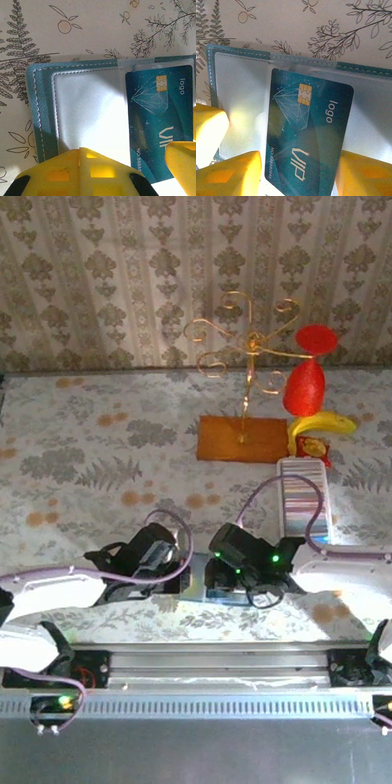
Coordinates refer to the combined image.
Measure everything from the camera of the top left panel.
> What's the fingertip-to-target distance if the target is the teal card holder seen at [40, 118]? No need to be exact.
approx. 3 cm
